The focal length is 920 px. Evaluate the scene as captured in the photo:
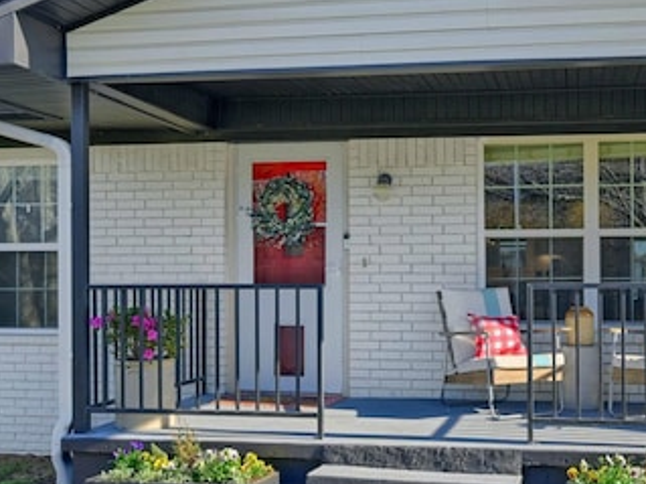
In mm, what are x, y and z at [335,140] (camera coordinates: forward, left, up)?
(6809, -97, 734)

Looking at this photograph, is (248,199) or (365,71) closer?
(365,71)

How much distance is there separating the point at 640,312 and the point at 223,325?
3043 mm

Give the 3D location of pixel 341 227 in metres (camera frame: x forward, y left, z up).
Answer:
(6.79, -0.14, 0.10)

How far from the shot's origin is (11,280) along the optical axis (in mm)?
7584

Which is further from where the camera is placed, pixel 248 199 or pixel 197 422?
pixel 248 199

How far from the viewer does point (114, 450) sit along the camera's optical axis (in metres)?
5.17

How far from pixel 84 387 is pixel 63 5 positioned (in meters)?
2.08

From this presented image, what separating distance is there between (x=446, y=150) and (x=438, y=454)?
8.59 feet

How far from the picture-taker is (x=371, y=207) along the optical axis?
6.71 meters

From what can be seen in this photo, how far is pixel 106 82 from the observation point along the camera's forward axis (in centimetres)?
539

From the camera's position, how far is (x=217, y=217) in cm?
698

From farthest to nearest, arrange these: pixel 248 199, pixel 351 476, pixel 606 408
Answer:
1. pixel 248 199
2. pixel 606 408
3. pixel 351 476

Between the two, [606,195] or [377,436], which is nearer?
[377,436]

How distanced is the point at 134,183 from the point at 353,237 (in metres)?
1.73

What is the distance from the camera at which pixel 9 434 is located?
7.36m

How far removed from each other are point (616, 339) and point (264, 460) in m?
2.54

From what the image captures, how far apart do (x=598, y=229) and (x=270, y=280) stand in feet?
7.96

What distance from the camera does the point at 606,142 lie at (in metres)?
6.36

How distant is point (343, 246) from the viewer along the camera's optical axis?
6763 mm

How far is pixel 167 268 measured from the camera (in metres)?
7.07

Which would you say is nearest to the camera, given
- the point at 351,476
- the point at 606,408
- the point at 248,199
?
the point at 351,476

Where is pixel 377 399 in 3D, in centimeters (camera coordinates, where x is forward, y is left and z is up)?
(650, -39, -112)
